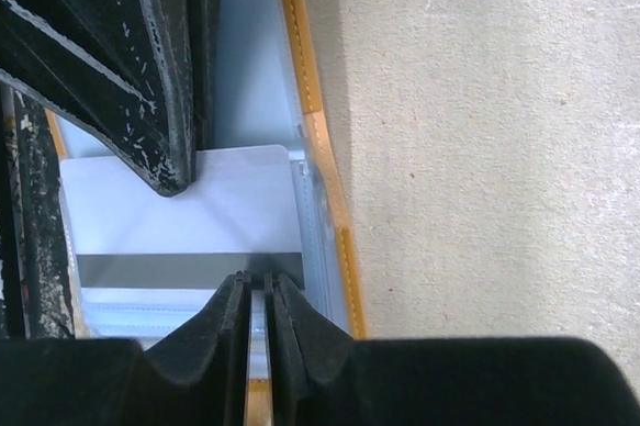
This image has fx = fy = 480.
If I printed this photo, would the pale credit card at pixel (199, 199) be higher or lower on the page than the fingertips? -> higher
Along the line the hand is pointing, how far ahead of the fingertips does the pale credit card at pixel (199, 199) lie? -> 0.8 inches
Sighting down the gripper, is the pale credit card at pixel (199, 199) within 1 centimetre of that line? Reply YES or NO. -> NO
